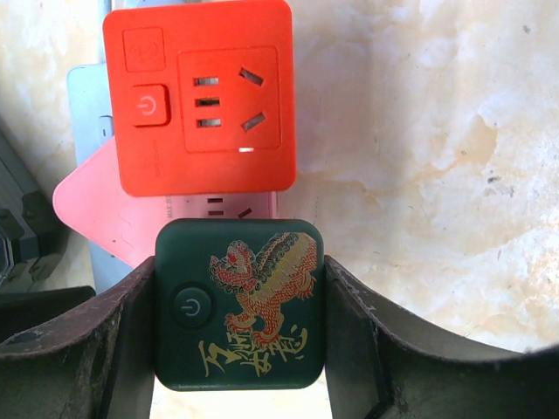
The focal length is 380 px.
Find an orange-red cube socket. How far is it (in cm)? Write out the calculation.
Position in the image: (201, 78)
Edge pixels: (111, 103), (294, 93)
Span in pixels = sqrt((294 - 111)**2 + (103 - 93)**2) = 183 px
Actual span ~ 5.8 cm
Distance = focal length * actual span / span in pixels = 380 * 5.8 / 183 = 12.0 cm
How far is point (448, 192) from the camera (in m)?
0.173
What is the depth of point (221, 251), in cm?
12.1
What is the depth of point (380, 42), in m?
0.174
